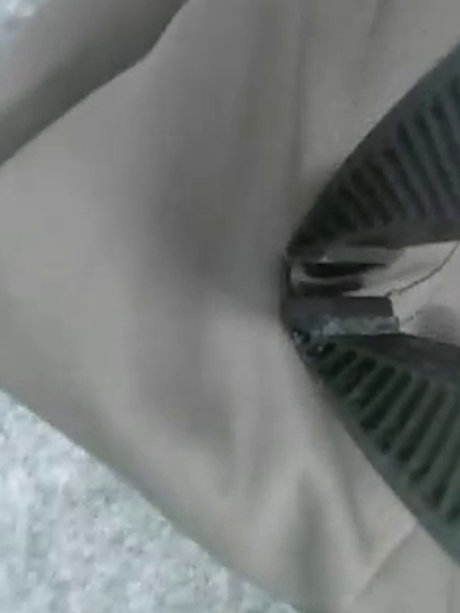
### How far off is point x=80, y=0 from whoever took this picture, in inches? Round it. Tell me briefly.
About 5 inches from the camera.

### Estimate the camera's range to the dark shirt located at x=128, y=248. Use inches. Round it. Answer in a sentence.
The depth is 4 inches.

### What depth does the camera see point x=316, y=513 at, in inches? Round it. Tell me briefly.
About 5 inches from the camera.

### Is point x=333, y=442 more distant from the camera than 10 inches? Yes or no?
No.

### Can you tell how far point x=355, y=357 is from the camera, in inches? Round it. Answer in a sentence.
I'd say 5 inches.

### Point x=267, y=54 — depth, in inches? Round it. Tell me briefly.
Maybe 5 inches.

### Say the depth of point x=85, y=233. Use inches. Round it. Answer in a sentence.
I'd say 4 inches.

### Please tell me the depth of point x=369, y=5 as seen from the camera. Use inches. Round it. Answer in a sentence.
The depth is 5 inches.

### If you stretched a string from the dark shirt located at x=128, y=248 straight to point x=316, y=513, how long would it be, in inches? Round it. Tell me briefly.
2 inches or so.

